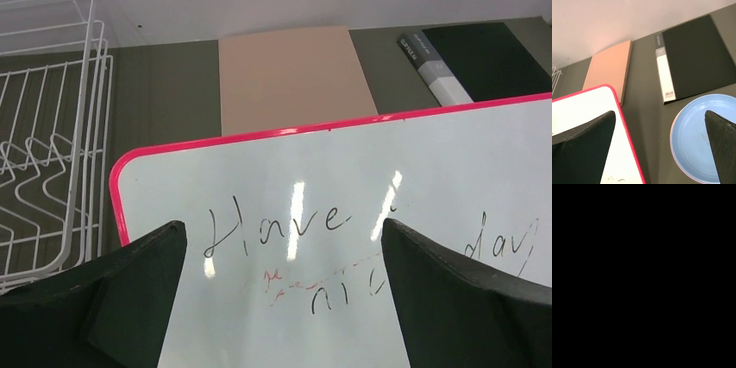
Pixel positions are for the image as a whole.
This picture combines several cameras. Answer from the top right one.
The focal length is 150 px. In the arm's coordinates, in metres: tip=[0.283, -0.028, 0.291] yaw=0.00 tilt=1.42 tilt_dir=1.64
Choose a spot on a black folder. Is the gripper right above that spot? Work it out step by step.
Black folder: pixel (700, 53)
Where the gripper would land: (701, 153)
Gap right in the image ≈ 0.036 m
Gap up in the image ≈ 0.313 m
Image right, in the arm's axes = (cos(yaw), sin(yaw)) = (cos(0.00), sin(0.00)) = (1.000, 0.000)
Image up, in the arm's axes = (-sin(yaw), cos(yaw)) = (0.000, 1.000)
Move = gap right * image right + gap up * image up = 0.036 * (1.000, 0.000) + 0.313 * (0.000, 1.000) = (0.036, 0.313) m
Target = tip + move = (0.283, -0.028) + (0.036, 0.313) = (0.319, 0.285) m
Length of the move = sqrt(0.036^2 + 0.313^2) = 0.315 m
Lined up (within 0.02 m)? 0.315 >= 0.02, so no
